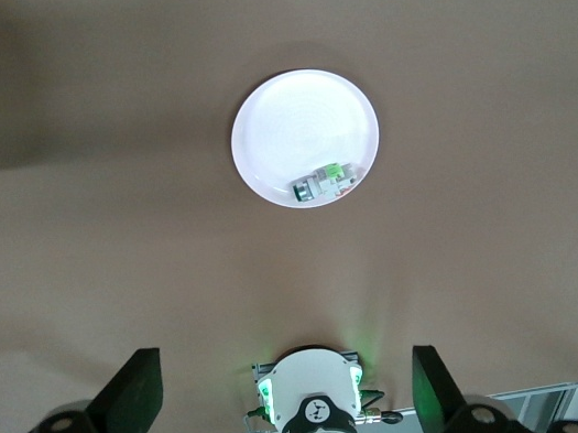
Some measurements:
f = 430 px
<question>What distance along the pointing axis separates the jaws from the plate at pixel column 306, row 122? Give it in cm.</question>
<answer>38.3 centimeters.</answer>
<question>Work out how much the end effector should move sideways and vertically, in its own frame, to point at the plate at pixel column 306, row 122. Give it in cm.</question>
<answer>Right by 0.4 centimeters; up by 11.1 centimeters.</answer>
